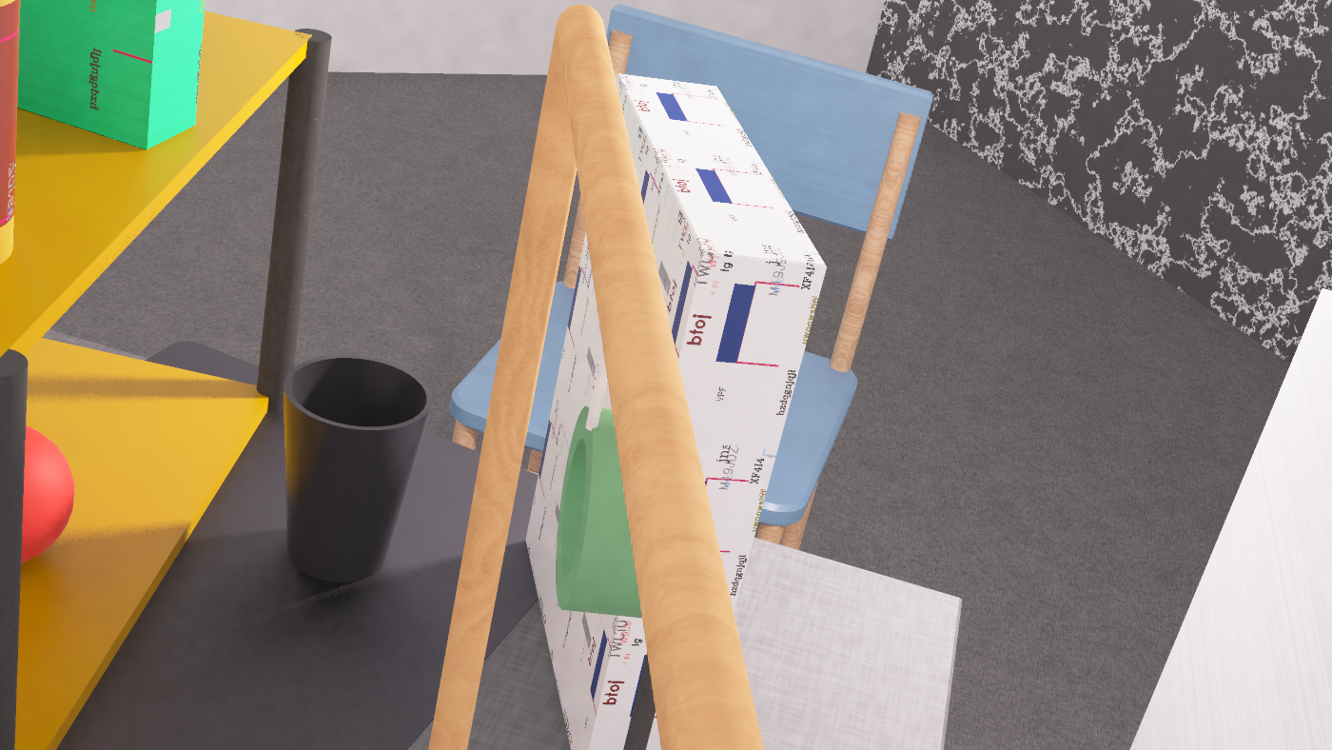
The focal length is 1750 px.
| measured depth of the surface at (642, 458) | 30 cm |
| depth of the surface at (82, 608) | 81 cm |
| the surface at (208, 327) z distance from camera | 302 cm |
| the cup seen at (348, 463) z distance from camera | 84 cm |
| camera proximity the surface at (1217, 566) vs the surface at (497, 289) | The surface at (1217, 566) |
